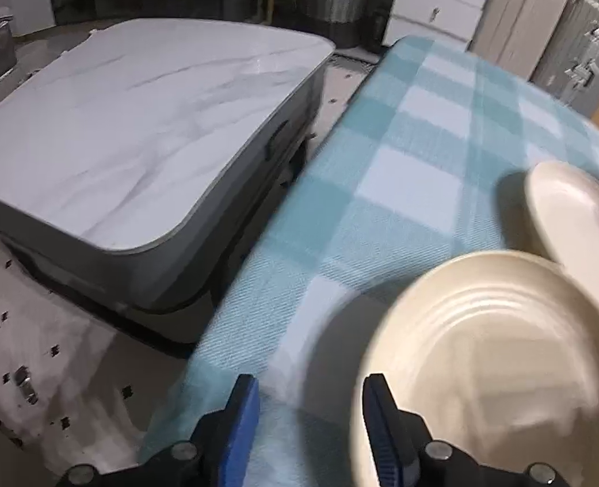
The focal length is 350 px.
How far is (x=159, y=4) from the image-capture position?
55.58 inches

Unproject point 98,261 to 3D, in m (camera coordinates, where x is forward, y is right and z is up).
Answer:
(0.328, -0.211, -0.012)

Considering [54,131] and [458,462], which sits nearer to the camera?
[458,462]

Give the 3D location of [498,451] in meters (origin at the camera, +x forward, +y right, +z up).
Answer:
(0.144, 0.108, -0.108)

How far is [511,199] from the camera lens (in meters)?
0.275

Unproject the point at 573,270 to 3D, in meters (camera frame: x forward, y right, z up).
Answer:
(0.236, 0.234, -0.015)

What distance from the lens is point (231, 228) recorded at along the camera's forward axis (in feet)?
1.560

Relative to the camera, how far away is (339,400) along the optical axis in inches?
6.43

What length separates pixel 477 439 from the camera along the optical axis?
147 mm

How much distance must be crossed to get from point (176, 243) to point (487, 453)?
318 millimetres

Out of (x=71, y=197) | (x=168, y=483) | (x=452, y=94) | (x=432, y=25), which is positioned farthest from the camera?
(x=432, y=25)

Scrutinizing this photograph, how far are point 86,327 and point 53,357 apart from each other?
96mm

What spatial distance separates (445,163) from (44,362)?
29.58 inches

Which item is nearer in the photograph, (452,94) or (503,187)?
(503,187)

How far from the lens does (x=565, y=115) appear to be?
1.453 feet

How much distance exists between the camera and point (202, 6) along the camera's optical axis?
1.381 m

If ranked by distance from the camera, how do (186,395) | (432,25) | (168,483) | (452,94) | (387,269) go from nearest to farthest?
(168,483) < (186,395) < (387,269) < (452,94) < (432,25)

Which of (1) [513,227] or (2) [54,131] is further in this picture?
(2) [54,131]

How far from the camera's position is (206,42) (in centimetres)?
59.6

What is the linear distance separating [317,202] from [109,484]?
206 mm

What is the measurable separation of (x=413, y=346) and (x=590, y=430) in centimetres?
14.5

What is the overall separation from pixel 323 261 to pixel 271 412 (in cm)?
9.3

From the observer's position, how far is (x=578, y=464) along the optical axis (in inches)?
5.20
